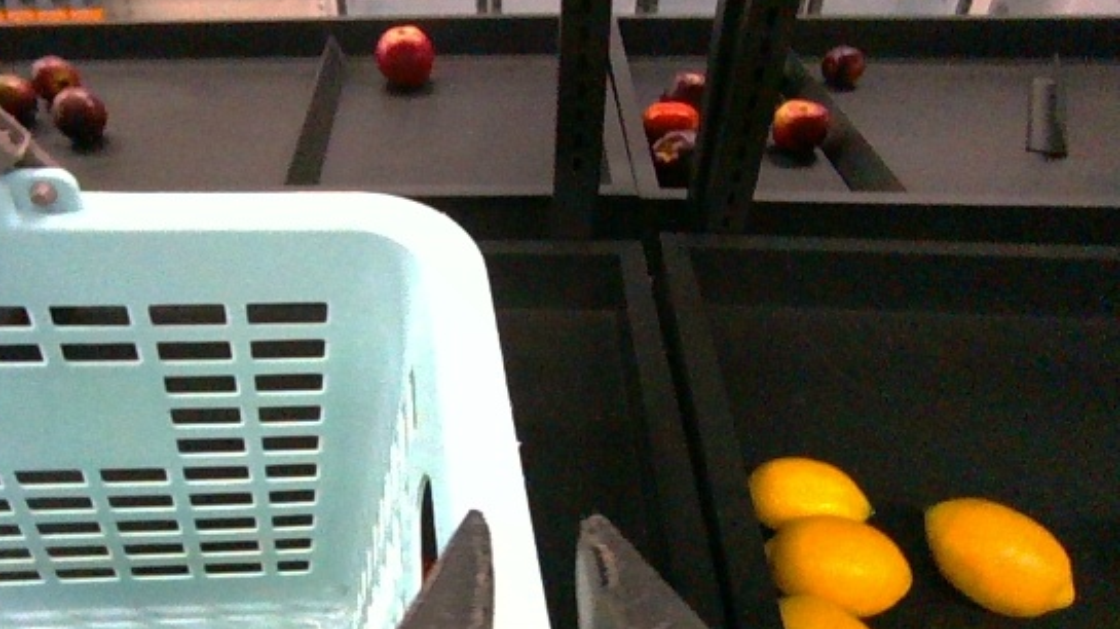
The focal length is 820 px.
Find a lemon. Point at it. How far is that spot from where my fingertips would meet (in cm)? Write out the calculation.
Where the fingertips would meet: at (527, 543), depth: about 10.0 cm
Lemon: at (993, 553), depth: about 54.6 cm
Ahead = object depth - fingertip depth = 54.6 - 10.0 = 44.6 cm
Right of the fingertips: about 34.9 cm
Down from the fingertips: about 10.9 cm
Total distance = sqrt(ahead^2 + right^2 + down^2) = sqrt(44.6^2 + 34.9^2 + 10.9^2) = 57.7 cm
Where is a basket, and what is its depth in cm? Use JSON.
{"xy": [136, 442], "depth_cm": 28.2}
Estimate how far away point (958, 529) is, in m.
0.569
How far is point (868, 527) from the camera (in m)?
0.569
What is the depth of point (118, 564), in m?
0.330
